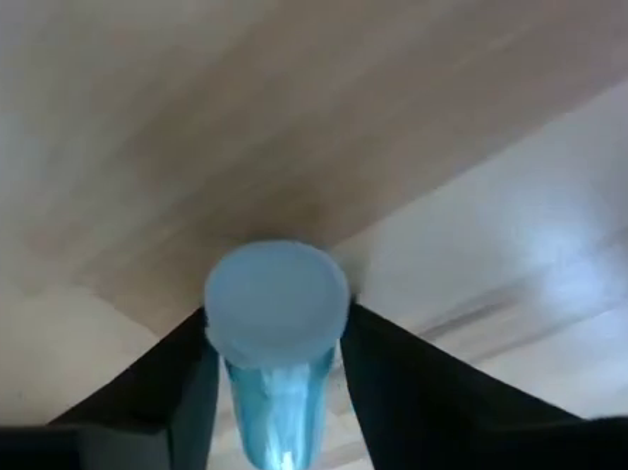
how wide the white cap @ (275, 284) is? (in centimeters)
2.7 centimeters
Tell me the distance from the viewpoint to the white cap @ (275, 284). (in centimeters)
8.5 centimeters
